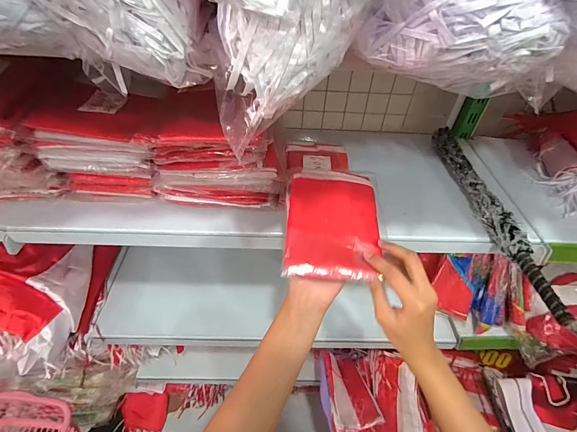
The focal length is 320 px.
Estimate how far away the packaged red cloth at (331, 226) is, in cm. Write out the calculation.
Opposite edges: (332, 171), (333, 280)
Actual span ≈ 14.4 cm
Apparent span = √((333 − 332)² + (280 − 171)²) = 109 px
Distance from the camera = focal length × actual span ÷ apparent span = 320 × 14.4 ÷ 109 = 42.3 cm
